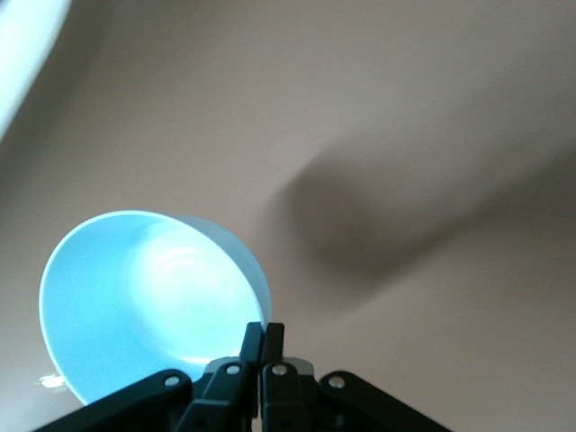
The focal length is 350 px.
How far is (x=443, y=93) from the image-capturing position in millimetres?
240

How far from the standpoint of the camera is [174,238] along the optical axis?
19.4 cm

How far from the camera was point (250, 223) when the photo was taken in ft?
1.061

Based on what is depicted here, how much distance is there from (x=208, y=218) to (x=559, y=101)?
28.8cm

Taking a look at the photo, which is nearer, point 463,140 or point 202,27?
point 463,140

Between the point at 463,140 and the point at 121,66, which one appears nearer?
the point at 463,140

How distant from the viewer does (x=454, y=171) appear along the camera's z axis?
0.249 m

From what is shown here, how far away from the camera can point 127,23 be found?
0.324 m

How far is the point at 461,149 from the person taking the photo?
244 mm

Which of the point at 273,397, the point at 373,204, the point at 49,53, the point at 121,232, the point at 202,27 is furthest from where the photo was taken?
the point at 49,53

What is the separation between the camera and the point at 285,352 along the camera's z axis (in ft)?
1.122

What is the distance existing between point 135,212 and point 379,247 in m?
0.191

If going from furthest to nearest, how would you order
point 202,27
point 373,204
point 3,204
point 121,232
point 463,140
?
point 3,204, point 202,27, point 373,204, point 463,140, point 121,232

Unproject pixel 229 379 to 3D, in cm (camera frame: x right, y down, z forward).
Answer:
(-2.0, 5.3, 11.3)

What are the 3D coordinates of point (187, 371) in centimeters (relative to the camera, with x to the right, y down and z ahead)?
(-5.9, 8.9, 20.0)

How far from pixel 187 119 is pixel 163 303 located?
0.613 feet

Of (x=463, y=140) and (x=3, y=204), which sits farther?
(x=3, y=204)

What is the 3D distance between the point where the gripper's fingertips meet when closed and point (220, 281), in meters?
0.048

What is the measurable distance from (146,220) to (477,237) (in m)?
0.224

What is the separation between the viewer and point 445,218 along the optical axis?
0.847 feet

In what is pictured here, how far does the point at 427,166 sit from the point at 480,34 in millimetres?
91

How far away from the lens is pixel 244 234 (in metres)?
0.329

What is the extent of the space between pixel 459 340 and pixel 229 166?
24.2 centimetres

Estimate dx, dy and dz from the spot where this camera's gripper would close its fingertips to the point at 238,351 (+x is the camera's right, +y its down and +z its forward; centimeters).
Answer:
(-1.8, 1.7, 3.4)

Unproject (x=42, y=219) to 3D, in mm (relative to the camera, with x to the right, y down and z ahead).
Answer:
(-315, 2, 438)

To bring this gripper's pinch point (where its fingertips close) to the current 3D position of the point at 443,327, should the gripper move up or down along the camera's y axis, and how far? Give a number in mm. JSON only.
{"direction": "down", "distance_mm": 28}

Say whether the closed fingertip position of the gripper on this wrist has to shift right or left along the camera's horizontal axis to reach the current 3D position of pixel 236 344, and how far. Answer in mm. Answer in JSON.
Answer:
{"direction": "left", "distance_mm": 20}
